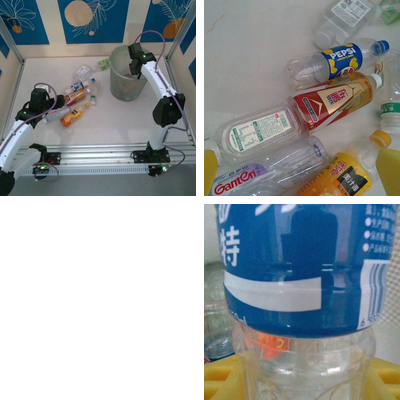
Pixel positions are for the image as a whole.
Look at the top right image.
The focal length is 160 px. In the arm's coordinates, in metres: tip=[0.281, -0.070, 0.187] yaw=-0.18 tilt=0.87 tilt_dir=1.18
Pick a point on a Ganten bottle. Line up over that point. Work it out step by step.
Ganten bottle: pixel (265, 175)
Spot straight below the gripper: (273, 161)
Gap right in the image ≈ -0.009 m
Gap up in the image ≈ -0.016 m
Image right, in the arm's axes = (cos(yaw), sin(yaw)) = (cos(-0.18), sin(-0.18)) = (0.984, -0.179)
Image up, in the arm's axes = (-sin(yaw), cos(yaw)) = (0.179, 0.984)
Move = gap right · image right + gap up · image up = -0.009 · (0.984, -0.179) + (-0.016) · (0.179, 0.984) = (-0.012, -0.014) m
New position = tip + move = (0.281, -0.070) + (-0.012, -0.014) = (0.269, -0.084) m
Length of the move = √((-0.012)² + (-0.014)²) = 0.018 m
Already lined up (within 0.02 m)? 0.018 < 0.02, so yes
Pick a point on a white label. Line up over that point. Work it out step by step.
White label: pixel (257, 132)
Spot straight below the gripper: (273, 161)
Gap right in the image ≈ -0.024 m
Gap up in the image ≈ 0.034 m
Image right, in the arm's axes = (cos(yaw), sin(yaw)) = (cos(-0.18), sin(-0.18)) = (0.984, -0.179)
Image up, in the arm's axes = (-sin(yaw), cos(yaw)) = (0.179, 0.984)
Move = gap right · image right + gap up · image up = -0.024 · (0.984, -0.179) + 0.034 · (0.179, 0.984) = (-0.018, 0.038) m
New position = tip + move = (0.281, -0.070) + (-0.018, 0.038) = (0.263, -0.032) m
Length of the move = √((-0.018)² + 0.038²) = 0.042 m
Already lined up (within 0.02 m)? 0.042 ≥ 0.02, so no
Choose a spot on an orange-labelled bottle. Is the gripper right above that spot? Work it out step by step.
Orange-labelled bottle: pixel (342, 178)
Spot straight below the gripper: (273, 161)
Gap right in the image ≈ 0.089 m
Gap up in the image ≈ -0.020 m
Image right, in the arm's axes = (cos(yaw), sin(yaw)) = (cos(-0.18), sin(-0.18)) = (0.984, -0.179)
Image up, in the arm's axes = (-sin(yaw), cos(yaw)) = (0.179, 0.984)
Move = gap right · image right + gap up · image up = 0.089 · (0.984, -0.179) + (-0.020) · (0.179, 0.984) = (0.084, -0.036) m
New position = tip + move = (0.281, -0.070) + (0.084, -0.036) = (0.365, -0.106) m
Length of the move = √(0.084² + (-0.036)²) = 0.091 m
Lined up (within 0.02 m)? 0.091 ≥ 0.02, so no
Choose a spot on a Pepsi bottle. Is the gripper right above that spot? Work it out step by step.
Pepsi bottle: pixel (338, 61)
Spot straight below the gripper: (273, 161)
Gap right in the image ≈ 0.102 m
Gap up in the image ≈ 0.157 m
Image right, in the arm's axes = (cos(yaw), sin(yaw)) = (cos(-0.18), sin(-0.18)) = (0.984, -0.179)
Image up, in the arm's axes = (-sin(yaw), cos(yaw)) = (0.179, 0.984)
Move = gap right · image right + gap up · image up = 0.102 · (0.984, -0.179) + 0.157 · (0.179, 0.984) = (0.128, 0.136) m
New position = tip + move = (0.281, -0.070) + (0.128, 0.136) = (0.409, 0.066) m
Length of the move = √(0.128² + 0.136²) = 0.187 m
Lined up (within 0.02 m)? 0.187 ≥ 0.02, so no
